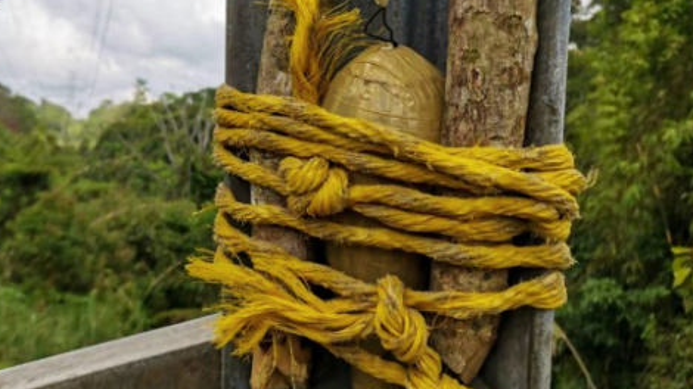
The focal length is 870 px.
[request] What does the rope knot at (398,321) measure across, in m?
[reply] approximately 0.029 m
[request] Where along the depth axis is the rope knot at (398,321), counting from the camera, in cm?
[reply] approximately 54.1 cm
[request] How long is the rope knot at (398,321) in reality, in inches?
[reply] approximately 2.7 in
